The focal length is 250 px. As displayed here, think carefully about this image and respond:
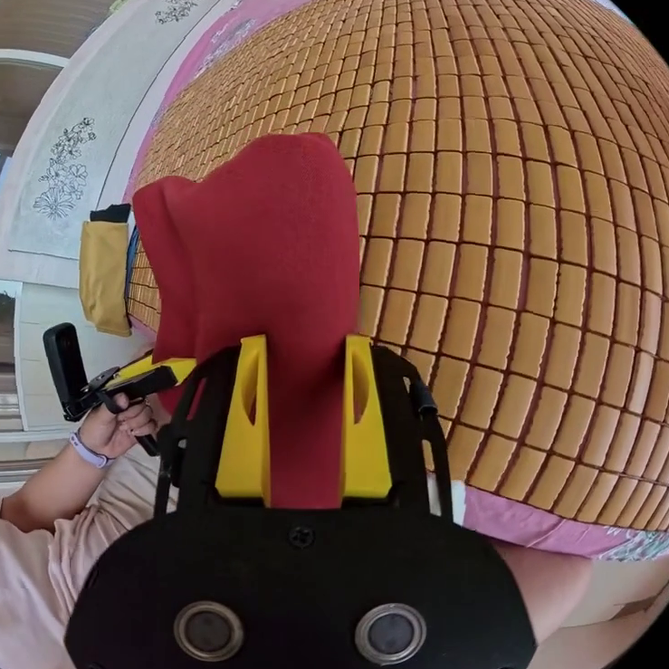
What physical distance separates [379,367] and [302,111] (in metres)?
0.326

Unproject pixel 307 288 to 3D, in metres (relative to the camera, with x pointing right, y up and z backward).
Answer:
(-0.012, 0.021, -0.114)

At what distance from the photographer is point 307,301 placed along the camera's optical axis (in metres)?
0.116

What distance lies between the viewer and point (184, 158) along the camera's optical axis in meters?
0.411

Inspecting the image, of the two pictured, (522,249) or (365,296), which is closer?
(522,249)

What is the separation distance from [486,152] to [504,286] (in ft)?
0.352

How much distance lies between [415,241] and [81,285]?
0.863 metres

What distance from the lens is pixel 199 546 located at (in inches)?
1.45

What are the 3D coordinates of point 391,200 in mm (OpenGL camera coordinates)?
(48, 106, -186)

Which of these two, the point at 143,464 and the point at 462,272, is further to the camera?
the point at 143,464

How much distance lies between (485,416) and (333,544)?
0.143 meters

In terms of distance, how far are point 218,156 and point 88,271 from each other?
0.512 metres

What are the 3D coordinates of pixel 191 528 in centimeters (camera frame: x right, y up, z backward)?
(-3.0, -4.3, -4.0)

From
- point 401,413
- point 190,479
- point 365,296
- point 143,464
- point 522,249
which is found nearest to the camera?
point 190,479

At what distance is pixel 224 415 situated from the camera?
0.074 meters

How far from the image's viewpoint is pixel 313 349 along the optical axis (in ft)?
0.396

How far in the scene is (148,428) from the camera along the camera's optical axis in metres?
0.208

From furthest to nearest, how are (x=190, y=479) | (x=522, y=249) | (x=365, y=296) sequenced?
(x=365, y=296) > (x=522, y=249) > (x=190, y=479)

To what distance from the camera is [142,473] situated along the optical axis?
0.933ft

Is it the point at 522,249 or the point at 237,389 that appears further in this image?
the point at 522,249

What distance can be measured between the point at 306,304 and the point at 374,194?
13.8cm

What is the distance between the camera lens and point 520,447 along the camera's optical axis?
13.1 cm

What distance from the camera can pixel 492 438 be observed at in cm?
14.1
